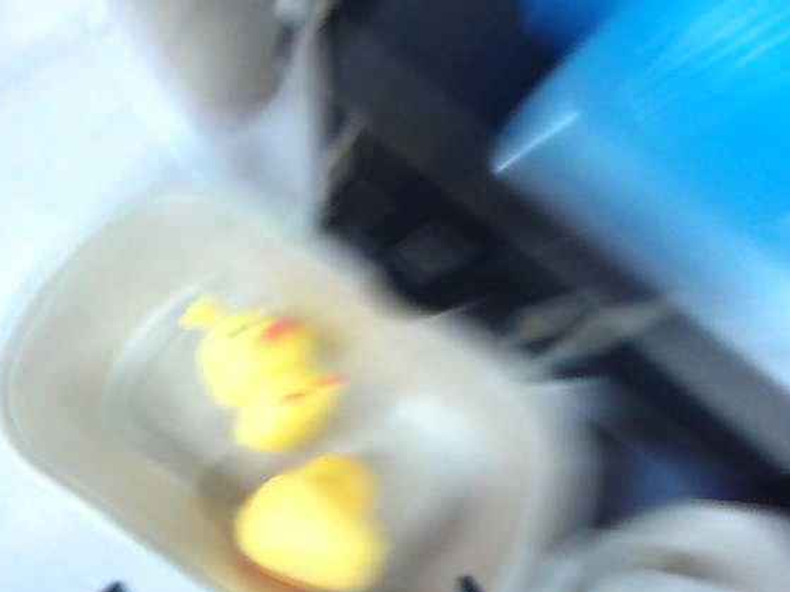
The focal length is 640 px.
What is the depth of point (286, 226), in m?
0.22
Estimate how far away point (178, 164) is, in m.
0.28
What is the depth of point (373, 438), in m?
0.25
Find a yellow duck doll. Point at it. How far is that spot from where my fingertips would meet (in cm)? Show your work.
Where the fingertips would meet: at (298, 587), depth ≈ 9.6 cm
Yellow duck doll: at (257, 360), depth ≈ 21.9 cm
Forward = object depth - fingertip depth = 21.9 - 9.6 = 12.3 cm
Right of the fingertips ≈ -2.5 cm
Down from the fingertips ≈ -2.9 cm
Total distance = √(forward² + right² + down²) = √(12.3² + (-2.5)² + (-2.9)²) = 12.9 cm
